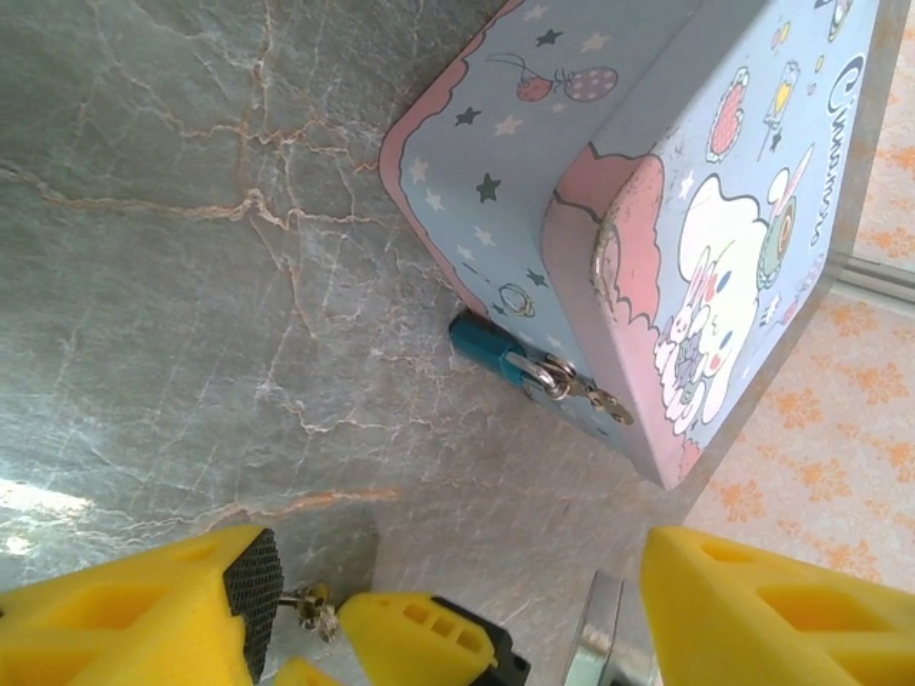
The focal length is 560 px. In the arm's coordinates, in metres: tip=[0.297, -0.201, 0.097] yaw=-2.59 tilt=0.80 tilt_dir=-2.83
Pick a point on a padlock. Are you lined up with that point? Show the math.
Padlock: at (495, 348)
Going straight down, the gripper lands at: (220, 345)
Gap right in the image ≈ 0.080 m
Gap up in the image ≈ -0.030 m
Image right, in the arm's axes = (cos(yaw), sin(yaw)) = (cos(-2.59), sin(-2.59)) = (-0.852, -0.524)
Image up, in the arm's axes = (-sin(yaw), cos(yaw)) = (0.524, -0.852)
Move = gap right · image right + gap up · image up = 0.080 · (-0.852, -0.524) + (-0.030) · (0.524, -0.852) = (-0.084, -0.016) m
Goal = tip + move = (0.297, -0.201) + (-0.084, -0.016) = (0.213, -0.217) m
Length of the move = √((-0.084)² + (-0.016)²) = 0.086 m
Lined up (within 0.02 m)? 0.086 ≥ 0.02, so no
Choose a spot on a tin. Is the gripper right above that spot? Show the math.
Tin: at (571, 173)
Going straight down, the gripper lands at: (220, 345)
Gap right in the image ≈ 0.058 m
Gap up in the image ≈ 0.044 m
Image right, in the arm's axes = (cos(yaw), sin(yaw)) = (cos(-2.59), sin(-2.59)) = (-0.852, -0.524)
Image up, in the arm's axes = (-sin(yaw), cos(yaw)) = (0.524, -0.852)
Move = gap right · image right + gap up · image up = 0.058 · (-0.852, -0.524) + 0.044 · (0.524, -0.852) = (-0.026, -0.068) m
Goal = tip + move = (0.297, -0.201) + (-0.026, -0.068) = (0.271, -0.269) m
Length of the move = √((-0.026)² + (-0.068)²) = 0.073 m
Lined up (within 0.02 m)? 0.073 ≥ 0.02, so no
